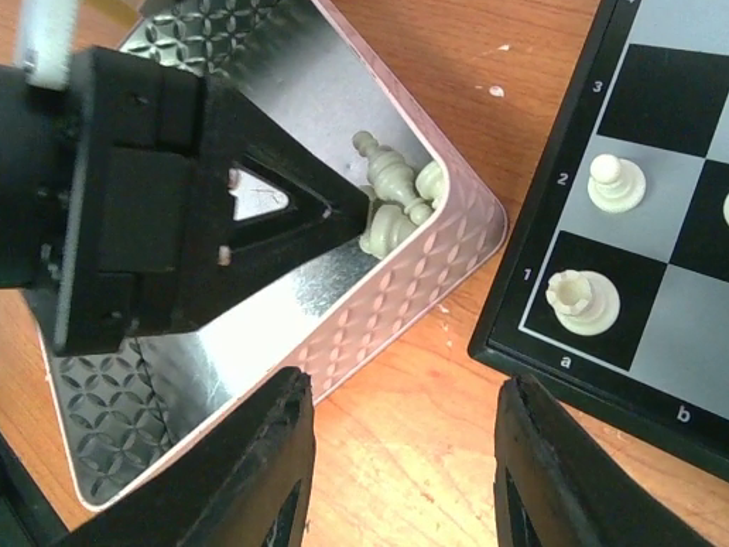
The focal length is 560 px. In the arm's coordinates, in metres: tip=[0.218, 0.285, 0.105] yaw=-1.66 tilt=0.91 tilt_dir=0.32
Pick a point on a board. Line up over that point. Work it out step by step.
Board: pixel (715, 74)
Spot straight below the gripper: (534, 391)
Gap right in the image: about 0.061 m
Gap up in the image: about 0.087 m
Image right, in the arm's axes = (cos(yaw), sin(yaw)) = (cos(-1.66), sin(-1.66)) = (-0.089, -0.996)
Image up, in the arm's axes = (-sin(yaw), cos(yaw)) = (0.996, -0.089)
Move = gap right * image right + gap up * image up = 0.061 * (-0.089, -0.996) + 0.087 * (0.996, -0.089) = (0.081, -0.068) m
Target = tip + move = (0.218, 0.285) + (0.081, -0.068) = (0.299, 0.217) m
Distance to move = sqrt(0.081^2 + (-0.068)^2) = 0.106 m
Lined up before the move (within 0.02 m)? 0.106 >= 0.02, so no
